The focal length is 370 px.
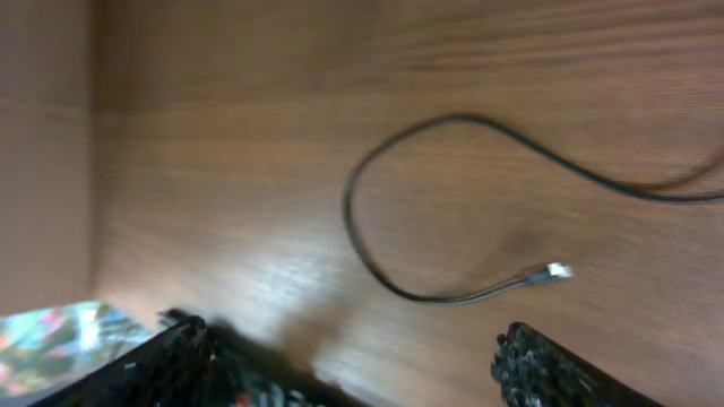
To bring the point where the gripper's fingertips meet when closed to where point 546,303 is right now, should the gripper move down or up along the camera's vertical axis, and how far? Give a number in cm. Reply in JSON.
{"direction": "down", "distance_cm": 3.7}

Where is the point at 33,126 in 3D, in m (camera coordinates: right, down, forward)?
(-0.630, -0.149, 0.704)

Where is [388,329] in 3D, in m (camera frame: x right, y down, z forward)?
(0.027, 0.118, 0.343)

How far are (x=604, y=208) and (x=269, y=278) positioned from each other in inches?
13.73

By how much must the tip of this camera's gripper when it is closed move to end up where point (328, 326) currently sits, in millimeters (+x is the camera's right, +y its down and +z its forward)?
(-32, 95, 293)

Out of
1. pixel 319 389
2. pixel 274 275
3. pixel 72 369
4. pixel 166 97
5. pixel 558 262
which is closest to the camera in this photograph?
pixel 558 262

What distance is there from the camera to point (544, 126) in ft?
0.85

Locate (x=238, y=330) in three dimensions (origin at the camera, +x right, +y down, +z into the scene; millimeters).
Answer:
(-160, 169, 485)

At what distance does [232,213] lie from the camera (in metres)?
0.48

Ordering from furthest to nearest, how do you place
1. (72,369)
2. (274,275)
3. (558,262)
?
(72,369) > (274,275) > (558,262)

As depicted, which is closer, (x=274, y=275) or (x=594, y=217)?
(x=594, y=217)

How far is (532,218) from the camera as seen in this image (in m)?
0.27

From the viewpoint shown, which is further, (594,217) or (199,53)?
(199,53)

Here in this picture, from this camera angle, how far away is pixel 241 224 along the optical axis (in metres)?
0.47

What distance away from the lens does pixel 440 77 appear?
1.002ft

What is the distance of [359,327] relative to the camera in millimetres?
364

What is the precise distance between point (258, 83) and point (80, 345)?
2454 millimetres

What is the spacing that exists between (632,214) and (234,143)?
424 millimetres

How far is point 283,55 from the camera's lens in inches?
16.44

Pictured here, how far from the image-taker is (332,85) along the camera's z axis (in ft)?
1.23

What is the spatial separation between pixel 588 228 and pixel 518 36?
0.479 feet

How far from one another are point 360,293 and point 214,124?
314mm

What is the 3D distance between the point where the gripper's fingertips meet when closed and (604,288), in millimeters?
219

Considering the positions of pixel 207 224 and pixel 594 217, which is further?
pixel 207 224

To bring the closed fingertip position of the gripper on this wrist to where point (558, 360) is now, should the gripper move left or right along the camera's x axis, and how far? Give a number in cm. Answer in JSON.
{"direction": "right", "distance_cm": 3.9}

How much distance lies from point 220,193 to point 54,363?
2.33m

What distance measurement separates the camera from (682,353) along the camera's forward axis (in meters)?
0.22
